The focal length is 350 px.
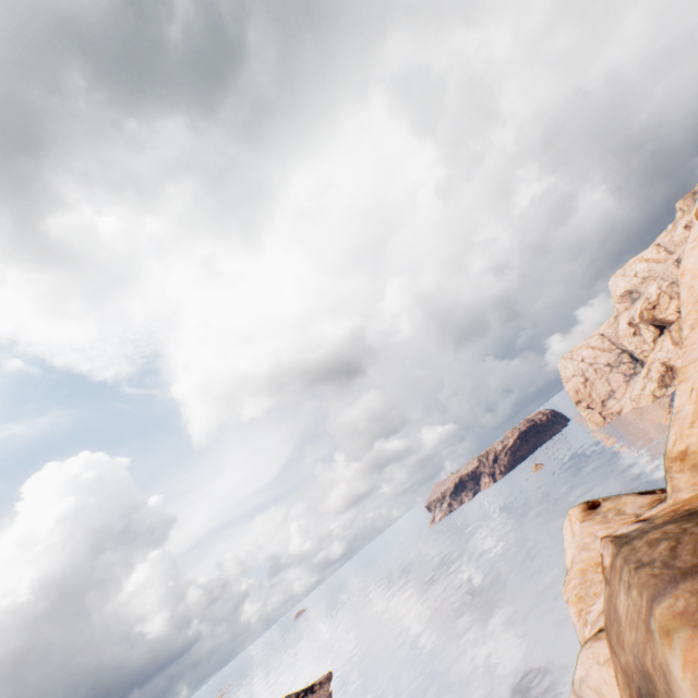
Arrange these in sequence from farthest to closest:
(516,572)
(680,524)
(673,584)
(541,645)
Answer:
(516,572), (541,645), (680,524), (673,584)

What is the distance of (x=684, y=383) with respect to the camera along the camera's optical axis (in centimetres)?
1170

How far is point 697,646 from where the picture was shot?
428cm

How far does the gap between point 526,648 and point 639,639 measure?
2487 inches

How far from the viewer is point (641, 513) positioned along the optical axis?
17.2 metres

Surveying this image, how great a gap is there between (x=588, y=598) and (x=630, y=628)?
41.6 feet

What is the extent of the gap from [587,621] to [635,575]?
37.2 feet

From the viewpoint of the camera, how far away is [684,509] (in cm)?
656

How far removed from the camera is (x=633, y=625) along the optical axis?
18.4 feet

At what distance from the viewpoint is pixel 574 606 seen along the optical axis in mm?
15523

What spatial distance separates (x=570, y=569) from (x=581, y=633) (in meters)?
3.76

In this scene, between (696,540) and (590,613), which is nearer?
(696,540)

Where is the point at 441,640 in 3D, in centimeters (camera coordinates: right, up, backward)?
(1883, -5961, -7131)

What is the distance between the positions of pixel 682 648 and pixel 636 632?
1289mm

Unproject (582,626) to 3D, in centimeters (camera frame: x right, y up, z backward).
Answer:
(960, -1139, -1432)

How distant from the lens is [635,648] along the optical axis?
17.7ft

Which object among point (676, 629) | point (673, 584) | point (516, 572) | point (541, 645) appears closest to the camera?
point (676, 629)

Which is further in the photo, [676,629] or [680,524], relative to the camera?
[680,524]

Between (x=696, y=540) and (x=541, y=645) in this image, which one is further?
(x=541, y=645)

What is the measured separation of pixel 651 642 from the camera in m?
5.02

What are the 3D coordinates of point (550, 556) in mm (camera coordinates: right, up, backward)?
(40215, -41523, -69750)

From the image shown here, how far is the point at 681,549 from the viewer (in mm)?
5570

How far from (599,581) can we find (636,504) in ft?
19.0
